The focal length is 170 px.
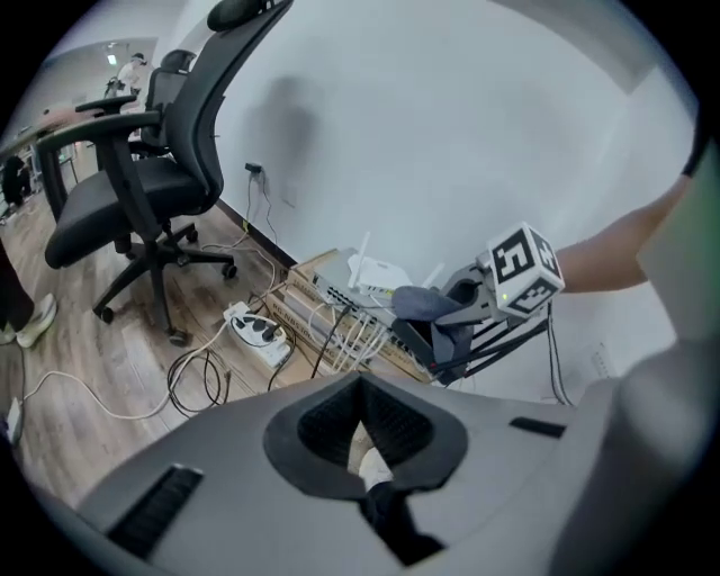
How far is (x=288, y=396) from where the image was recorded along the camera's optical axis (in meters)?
0.072

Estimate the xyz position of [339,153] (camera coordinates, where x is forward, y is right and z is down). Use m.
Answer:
(0.483, -0.067, -0.451)

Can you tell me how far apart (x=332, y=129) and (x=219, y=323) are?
0.815m

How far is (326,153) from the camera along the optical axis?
0.500 m

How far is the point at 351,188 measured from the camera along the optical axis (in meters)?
0.526

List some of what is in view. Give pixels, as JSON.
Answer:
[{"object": "office chair", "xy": [134, 191]}]

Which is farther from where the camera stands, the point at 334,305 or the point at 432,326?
the point at 334,305

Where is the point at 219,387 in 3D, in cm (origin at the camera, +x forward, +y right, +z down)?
(40.9, -45.0, 32.6)

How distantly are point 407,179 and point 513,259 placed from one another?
16.03 inches

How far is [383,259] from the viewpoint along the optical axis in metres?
0.594

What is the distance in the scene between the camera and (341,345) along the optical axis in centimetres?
43.9

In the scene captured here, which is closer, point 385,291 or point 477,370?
point 477,370

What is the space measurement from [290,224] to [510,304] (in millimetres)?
809

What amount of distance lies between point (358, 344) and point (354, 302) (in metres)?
0.131

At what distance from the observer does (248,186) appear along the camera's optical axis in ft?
2.445

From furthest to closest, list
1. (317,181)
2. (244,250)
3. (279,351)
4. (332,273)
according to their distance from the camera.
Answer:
(244,250) > (317,181) > (279,351) > (332,273)

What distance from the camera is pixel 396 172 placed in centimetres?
44.2

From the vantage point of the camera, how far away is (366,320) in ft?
1.232
